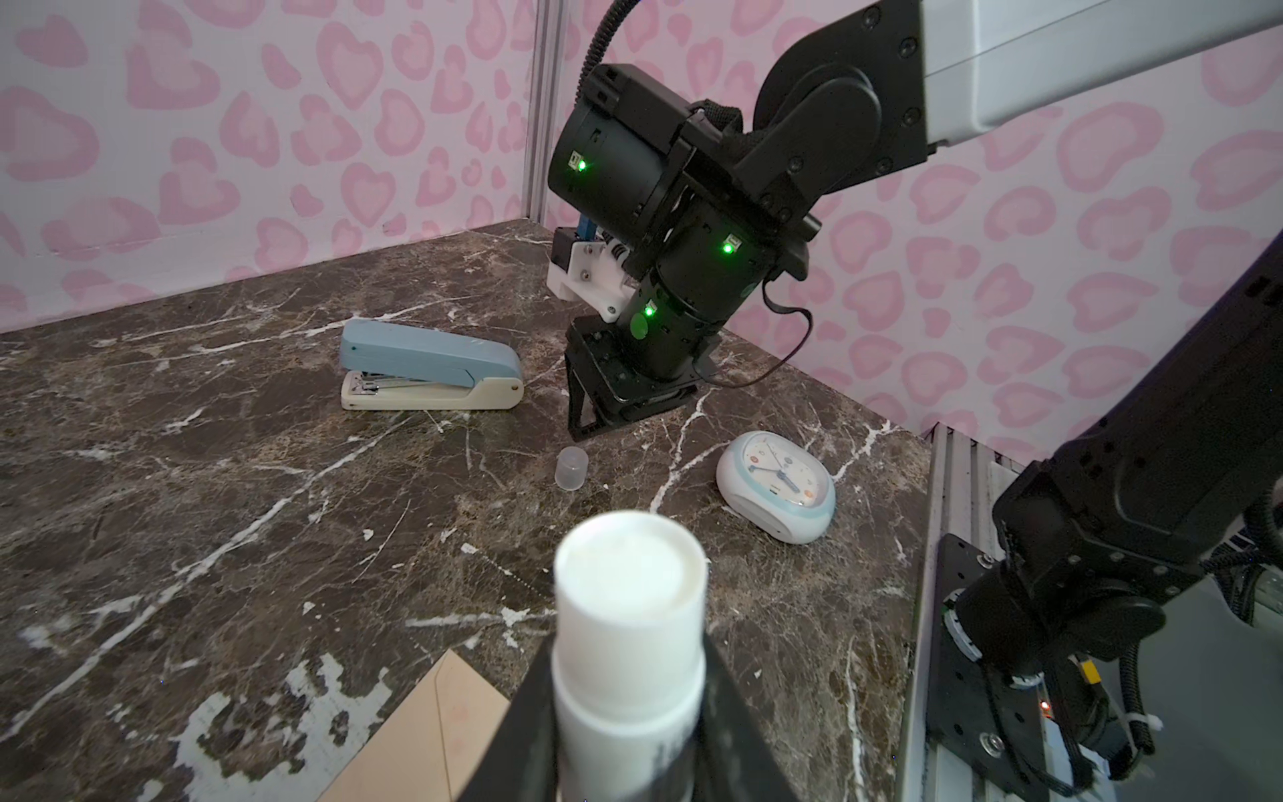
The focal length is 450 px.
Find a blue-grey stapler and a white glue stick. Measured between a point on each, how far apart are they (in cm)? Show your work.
Blue-grey stapler: at (416, 369), depth ≈ 38.0 cm
White glue stick: at (630, 572), depth ≈ 6.5 cm
Gap in the image plane ≈ 18.3 cm
Depth gap = 38.0 - 6.5 = 31.5 cm
Straight-line distance = √(gap in the image plane² + depth gap²) = √(18.3² + 31.5²) = 36.4 cm
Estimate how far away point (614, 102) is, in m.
0.22
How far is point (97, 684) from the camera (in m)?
0.22
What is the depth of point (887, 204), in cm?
55.1
